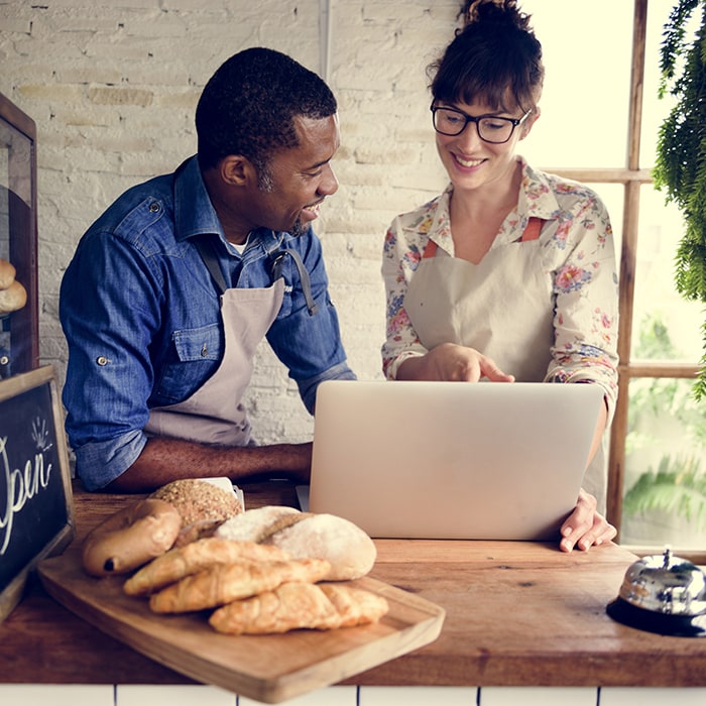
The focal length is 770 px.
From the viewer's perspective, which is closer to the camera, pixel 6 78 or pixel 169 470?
pixel 169 470

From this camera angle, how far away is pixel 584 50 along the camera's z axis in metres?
2.94

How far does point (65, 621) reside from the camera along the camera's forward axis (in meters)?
0.85

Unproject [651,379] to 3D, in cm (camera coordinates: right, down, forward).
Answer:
(117, 10, 302)

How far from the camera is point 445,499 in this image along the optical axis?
3.68 ft

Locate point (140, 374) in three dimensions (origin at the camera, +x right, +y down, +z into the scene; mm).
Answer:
(-410, 42, 1488)

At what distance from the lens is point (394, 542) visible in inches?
45.0

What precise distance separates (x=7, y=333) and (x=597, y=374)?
4.99ft

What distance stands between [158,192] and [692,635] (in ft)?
4.16

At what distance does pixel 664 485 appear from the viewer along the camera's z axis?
10.1 ft

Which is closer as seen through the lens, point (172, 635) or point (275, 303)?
point (172, 635)

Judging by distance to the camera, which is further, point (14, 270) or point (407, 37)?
point (407, 37)

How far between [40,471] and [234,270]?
0.76 m

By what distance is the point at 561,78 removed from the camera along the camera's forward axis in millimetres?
2967

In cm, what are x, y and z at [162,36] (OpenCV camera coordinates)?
(-64, -107, 261)

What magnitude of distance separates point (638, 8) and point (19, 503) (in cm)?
286

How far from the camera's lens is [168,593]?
2.51ft

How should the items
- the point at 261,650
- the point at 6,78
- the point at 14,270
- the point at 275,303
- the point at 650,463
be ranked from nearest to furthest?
the point at 261,650, the point at 275,303, the point at 14,270, the point at 6,78, the point at 650,463

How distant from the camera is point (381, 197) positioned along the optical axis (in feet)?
8.94

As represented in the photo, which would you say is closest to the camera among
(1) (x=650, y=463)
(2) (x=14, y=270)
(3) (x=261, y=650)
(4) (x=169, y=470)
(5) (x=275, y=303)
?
(3) (x=261, y=650)

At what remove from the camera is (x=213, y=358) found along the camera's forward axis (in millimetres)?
1641

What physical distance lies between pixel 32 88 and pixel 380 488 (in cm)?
216

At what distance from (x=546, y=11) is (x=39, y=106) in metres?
1.86
